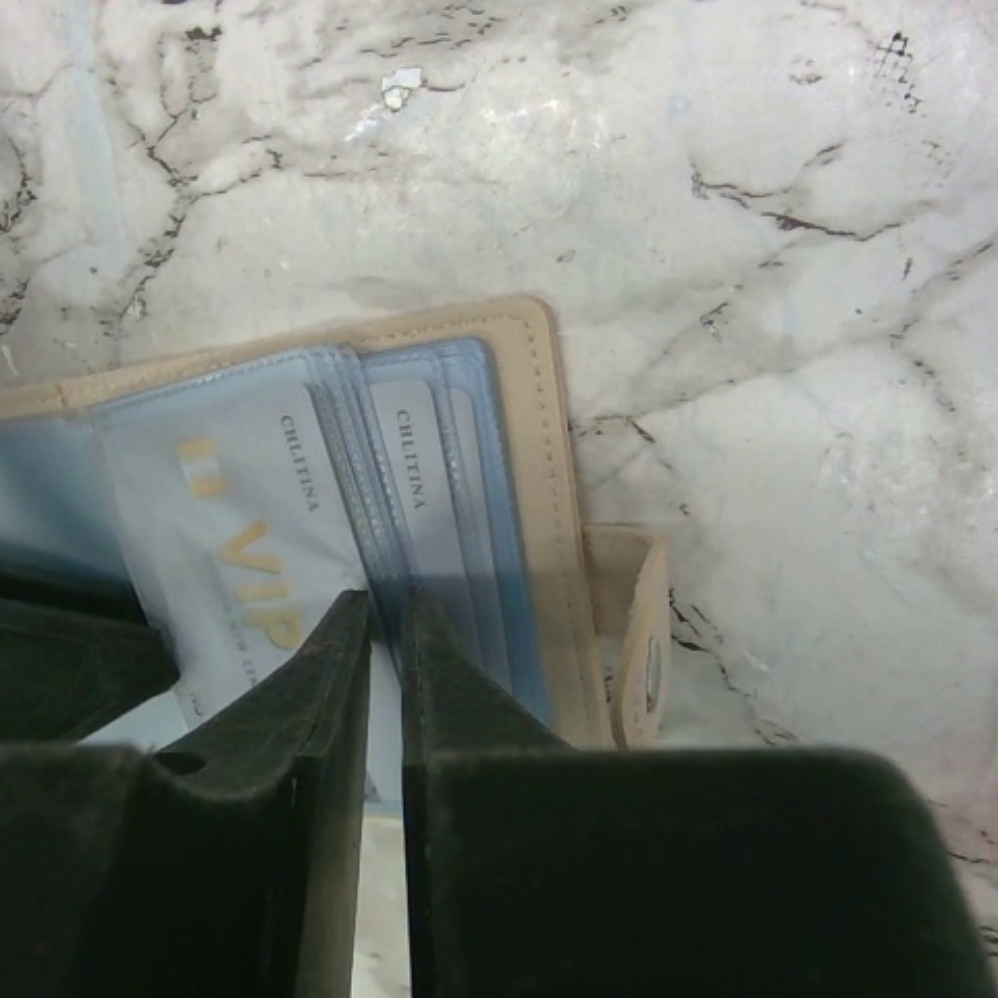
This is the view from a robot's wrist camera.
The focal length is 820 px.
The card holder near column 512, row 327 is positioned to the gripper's right.
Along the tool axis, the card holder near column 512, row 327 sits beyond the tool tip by 1.2 in.
